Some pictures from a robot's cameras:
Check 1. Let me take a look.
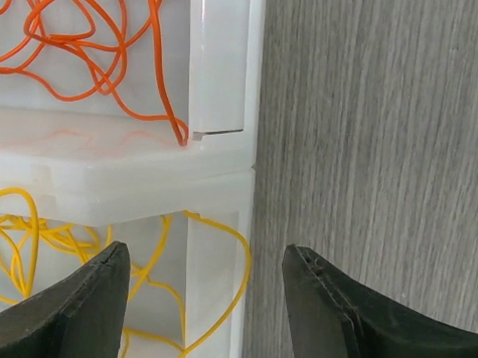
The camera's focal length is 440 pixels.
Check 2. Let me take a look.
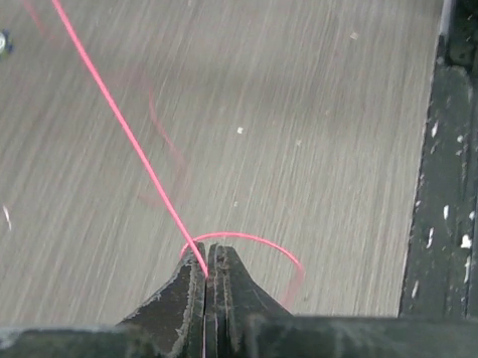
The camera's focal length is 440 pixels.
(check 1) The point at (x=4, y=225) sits 0.228 meters from the camera.
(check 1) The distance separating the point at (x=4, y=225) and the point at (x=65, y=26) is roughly 0.110 meters.
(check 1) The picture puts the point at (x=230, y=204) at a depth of 0.161 meters.
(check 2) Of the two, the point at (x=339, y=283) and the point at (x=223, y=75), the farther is the point at (x=223, y=75).
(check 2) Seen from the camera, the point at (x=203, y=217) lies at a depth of 0.415 meters.
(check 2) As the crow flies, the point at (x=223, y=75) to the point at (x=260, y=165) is 0.112 meters.
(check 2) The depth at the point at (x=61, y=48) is 0.471 meters.
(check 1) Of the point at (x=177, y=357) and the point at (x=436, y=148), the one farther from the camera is the point at (x=177, y=357).
